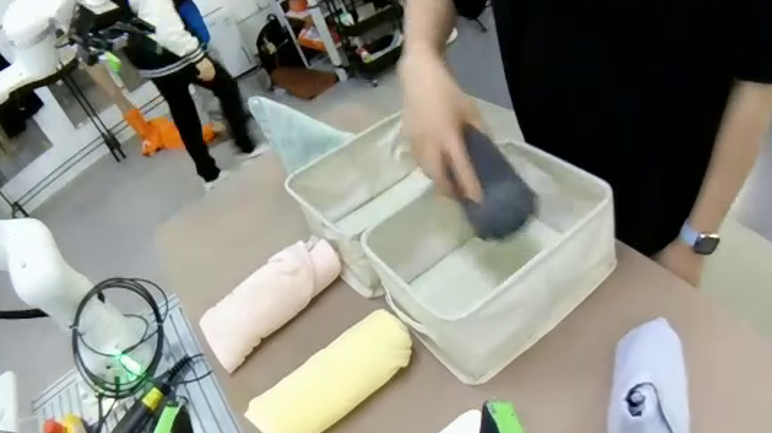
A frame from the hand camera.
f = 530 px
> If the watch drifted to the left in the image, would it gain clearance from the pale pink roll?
no
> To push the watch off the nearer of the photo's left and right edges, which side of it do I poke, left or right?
left
